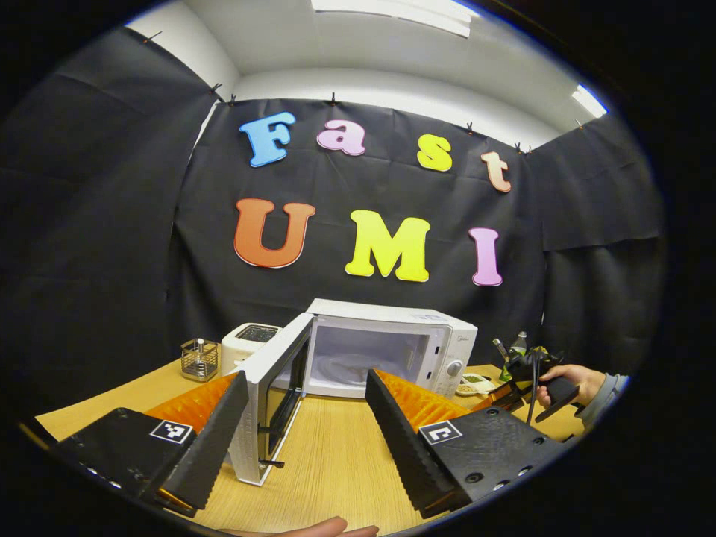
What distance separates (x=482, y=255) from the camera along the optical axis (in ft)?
3.17

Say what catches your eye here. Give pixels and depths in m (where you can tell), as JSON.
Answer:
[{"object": "white toaster", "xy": [247, 343], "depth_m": 0.439}, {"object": "white microwave oven", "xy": [395, 346]}, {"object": "small wire caddy", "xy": [198, 359]}]

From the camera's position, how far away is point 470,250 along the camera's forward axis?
37.99 inches

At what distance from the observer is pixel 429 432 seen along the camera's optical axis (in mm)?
70

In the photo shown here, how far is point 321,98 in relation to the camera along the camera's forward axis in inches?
37.53

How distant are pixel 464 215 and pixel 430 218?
16.5cm

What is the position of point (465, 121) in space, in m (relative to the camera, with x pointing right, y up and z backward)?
(0.717, 1.010, -1.096)

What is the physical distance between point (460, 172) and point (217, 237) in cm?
114.2

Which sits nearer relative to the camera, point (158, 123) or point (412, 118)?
point (158, 123)

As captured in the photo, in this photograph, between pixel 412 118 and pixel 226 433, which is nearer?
pixel 226 433

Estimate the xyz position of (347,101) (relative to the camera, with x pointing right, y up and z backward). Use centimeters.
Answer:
(0.2, 101.1, -97.9)

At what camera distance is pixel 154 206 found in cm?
59.7

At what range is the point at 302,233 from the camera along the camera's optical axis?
0.89 meters

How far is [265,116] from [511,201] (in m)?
1.30

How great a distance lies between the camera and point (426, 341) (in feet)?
1.66

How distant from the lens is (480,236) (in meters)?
0.97

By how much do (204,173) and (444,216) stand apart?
1.04m

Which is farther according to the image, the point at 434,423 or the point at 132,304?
the point at 132,304
